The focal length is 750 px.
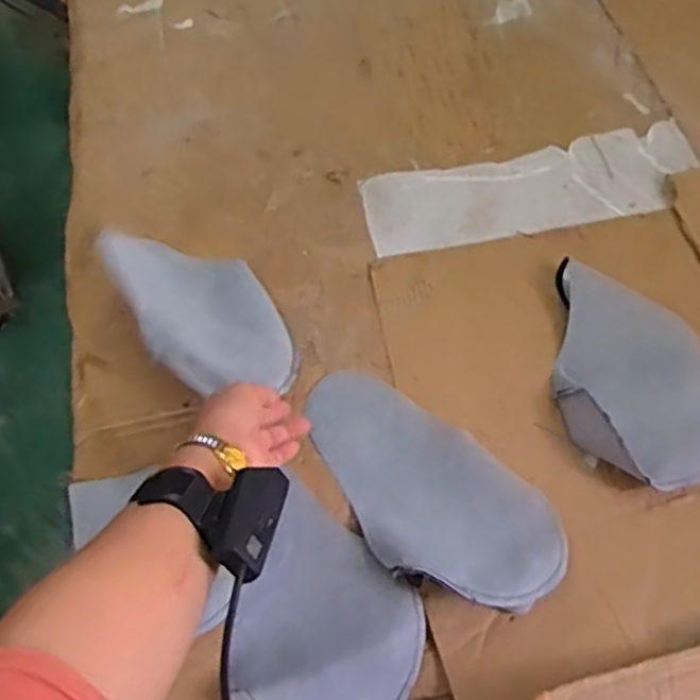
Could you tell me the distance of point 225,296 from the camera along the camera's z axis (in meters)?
0.80

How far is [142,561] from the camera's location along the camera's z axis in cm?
42.9

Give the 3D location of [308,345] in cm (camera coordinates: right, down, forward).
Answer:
(-4.4, -0.5, 80.1)

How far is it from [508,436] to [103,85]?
2.334ft

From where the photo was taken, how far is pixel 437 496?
0.72 m

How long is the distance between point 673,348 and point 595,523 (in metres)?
0.18

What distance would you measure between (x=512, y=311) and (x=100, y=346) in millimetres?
446

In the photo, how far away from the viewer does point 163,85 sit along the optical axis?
1003 mm

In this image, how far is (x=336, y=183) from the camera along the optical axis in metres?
0.90

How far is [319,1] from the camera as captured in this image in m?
1.05

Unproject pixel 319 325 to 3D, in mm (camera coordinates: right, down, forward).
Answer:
(-33, -27, 814)

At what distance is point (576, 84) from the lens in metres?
0.96

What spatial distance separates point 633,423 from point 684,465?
0.06 m

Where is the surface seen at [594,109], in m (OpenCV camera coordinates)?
(0.309, -0.304, 0.944)

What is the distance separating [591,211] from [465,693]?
1.743ft

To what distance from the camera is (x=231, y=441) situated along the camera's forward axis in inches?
21.81

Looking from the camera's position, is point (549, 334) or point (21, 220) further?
point (21, 220)

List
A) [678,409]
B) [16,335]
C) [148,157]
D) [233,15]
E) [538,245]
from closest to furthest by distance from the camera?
[678,409]
[538,245]
[148,157]
[233,15]
[16,335]

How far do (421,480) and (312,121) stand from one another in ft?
1.56

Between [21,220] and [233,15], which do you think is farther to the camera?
[21,220]

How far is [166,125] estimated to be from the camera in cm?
95.8

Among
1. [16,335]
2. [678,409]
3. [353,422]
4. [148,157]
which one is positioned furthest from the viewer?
[16,335]

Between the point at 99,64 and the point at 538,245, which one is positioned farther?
the point at 99,64
